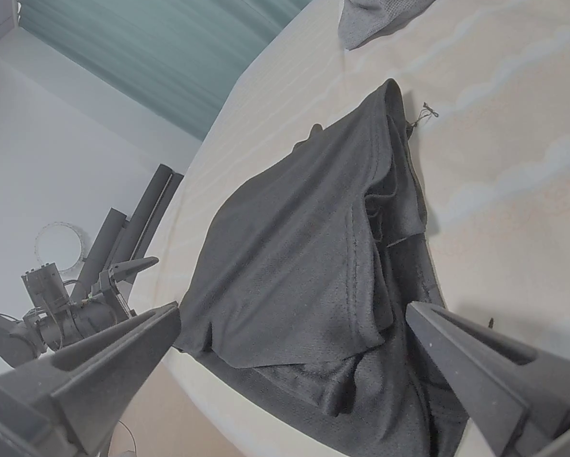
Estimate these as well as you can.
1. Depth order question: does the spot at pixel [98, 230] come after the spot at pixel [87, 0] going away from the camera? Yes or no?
yes
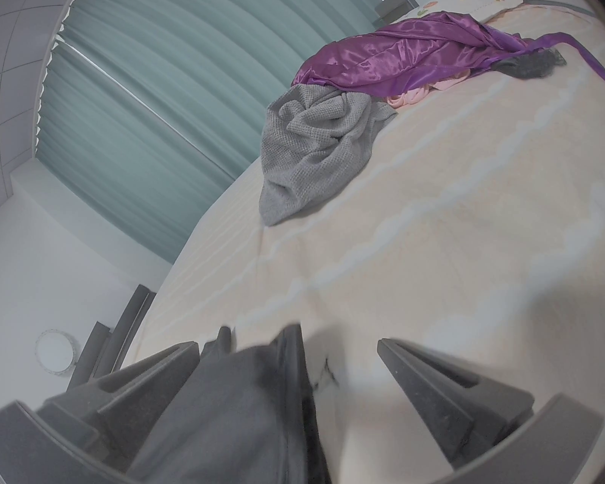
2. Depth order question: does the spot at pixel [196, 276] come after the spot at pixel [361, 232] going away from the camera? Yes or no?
yes
